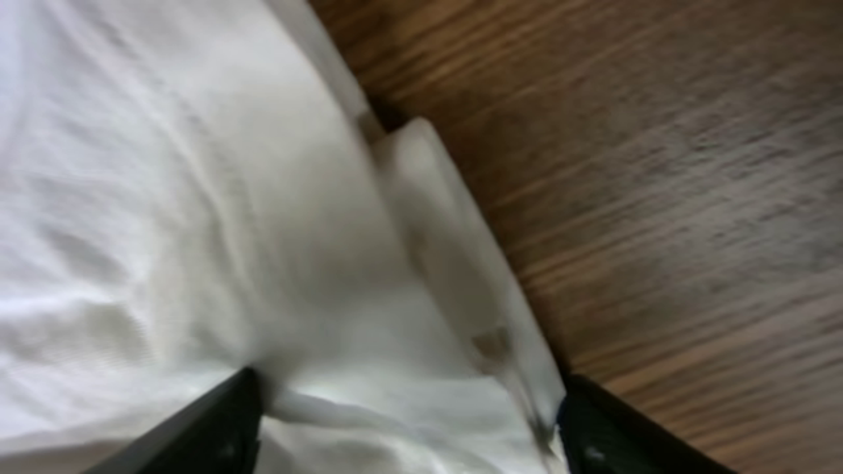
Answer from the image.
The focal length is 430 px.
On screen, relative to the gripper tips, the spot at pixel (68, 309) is higher.
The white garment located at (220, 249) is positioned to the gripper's left.
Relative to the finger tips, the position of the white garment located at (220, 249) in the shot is higher.
